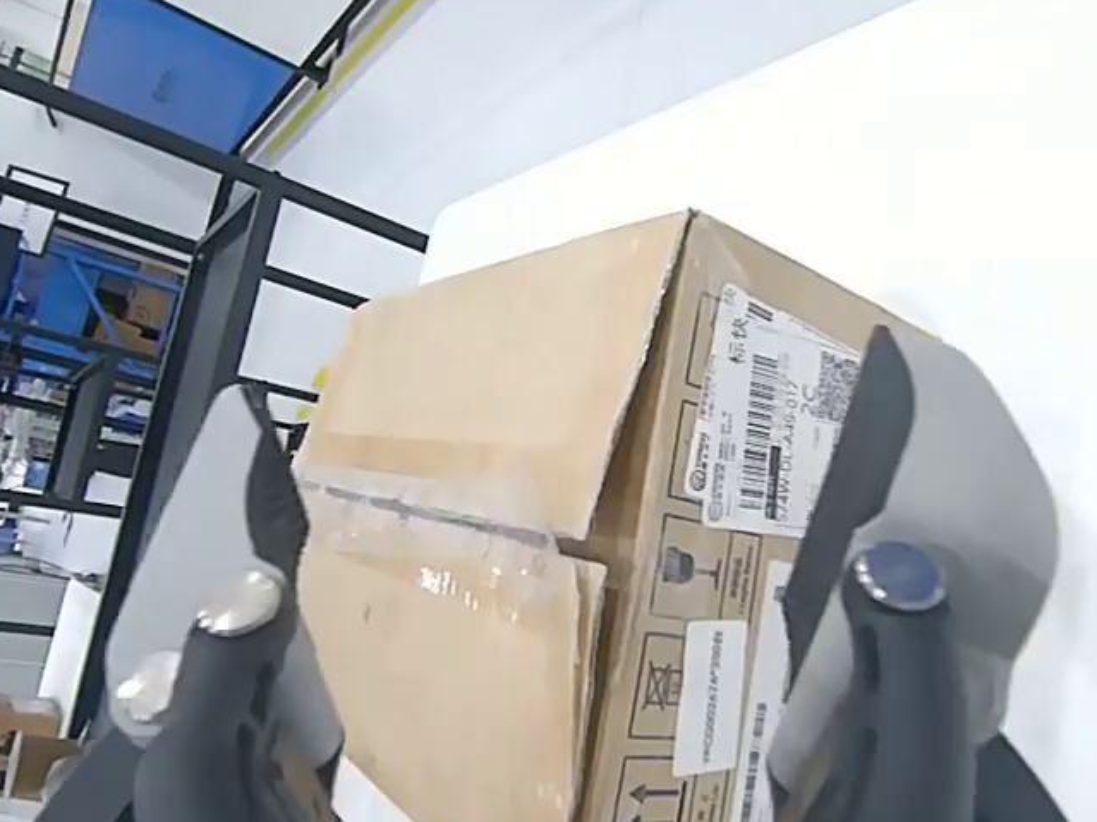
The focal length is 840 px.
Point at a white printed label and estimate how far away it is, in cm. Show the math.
Pixel: (775, 435)
Endpoints: (747, 533), (791, 314)
Size in pixels = √((791 - 747)² + (533 - 314)²) = 223 px
Physical size ≈ 8.1 cm
Depth = focal length × physical size / size in pixels = 840 × 8.1 / 223 = 30.5 cm
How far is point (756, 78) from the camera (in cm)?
52.6
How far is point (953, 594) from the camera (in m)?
0.080
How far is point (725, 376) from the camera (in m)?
0.288
